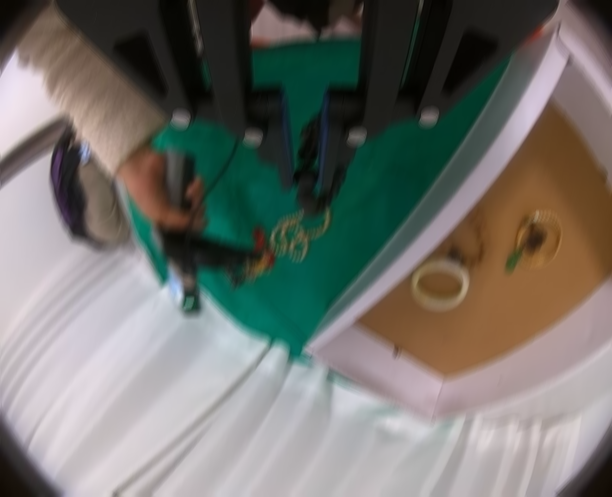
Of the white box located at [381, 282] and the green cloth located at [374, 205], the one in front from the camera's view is the white box.
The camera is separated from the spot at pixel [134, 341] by 53.0 cm.
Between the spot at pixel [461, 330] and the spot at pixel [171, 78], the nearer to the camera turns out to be the spot at pixel [171, 78].
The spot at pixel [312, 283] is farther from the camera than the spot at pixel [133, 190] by 16.7 cm.
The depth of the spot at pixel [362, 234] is 28.6 cm.
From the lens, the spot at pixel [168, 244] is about 24.0 cm away.
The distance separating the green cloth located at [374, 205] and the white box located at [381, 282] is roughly 10.1 cm.
